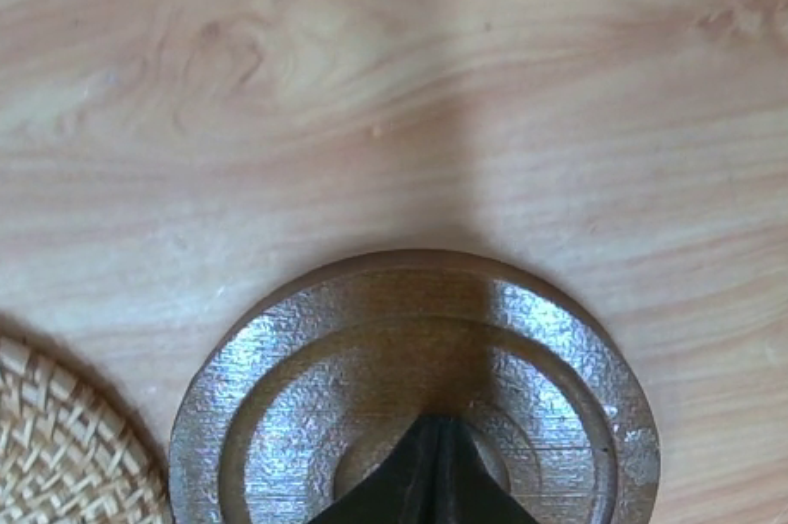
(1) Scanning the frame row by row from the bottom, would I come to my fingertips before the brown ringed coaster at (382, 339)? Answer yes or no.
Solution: Yes
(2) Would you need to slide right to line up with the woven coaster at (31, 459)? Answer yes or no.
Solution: No
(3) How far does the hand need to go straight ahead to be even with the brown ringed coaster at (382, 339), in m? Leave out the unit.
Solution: 0.010
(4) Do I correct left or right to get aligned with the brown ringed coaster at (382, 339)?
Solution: left
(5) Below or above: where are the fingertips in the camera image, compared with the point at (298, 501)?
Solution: Above
